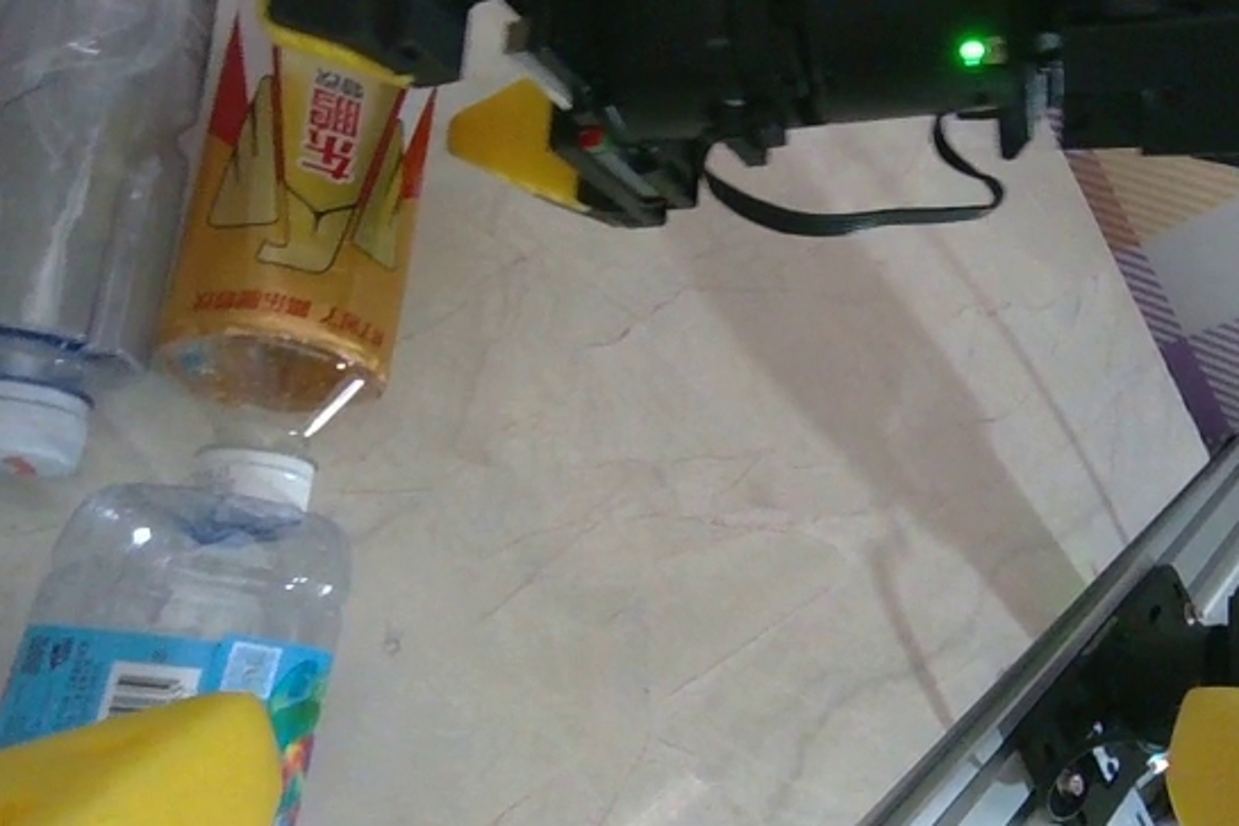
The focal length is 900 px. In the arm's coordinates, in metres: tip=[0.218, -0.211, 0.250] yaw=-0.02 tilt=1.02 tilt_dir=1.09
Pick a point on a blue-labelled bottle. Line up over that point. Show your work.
Blue-labelled bottle: pixel (158, 638)
Spot straight below the gripper: (269, 775)
Gap right in the image ~ -0.043 m
Gap up in the image ~ 0.027 m
Image right, in the arm's axes = (cos(yaw), sin(yaw)) = (cos(-0.02), sin(-0.02)) = (1.000, -0.020)
Image up, in the arm's axes = (-sin(yaw), cos(yaw)) = (0.020, 1.000)
Move = gap right * image right + gap up * image up = -0.043 * (1.000, -0.020) + 0.027 * (0.020, 1.000) = (-0.042, 0.028) m
Target = tip + move = (0.218, -0.211) + (-0.042, 0.028) = (0.176, -0.183) m
Length of the move = sqrt((-0.042)**2 + 0.028**2) = 0.050 m
Already lined up (within 0.02 m)? 0.050 >= 0.02, so no
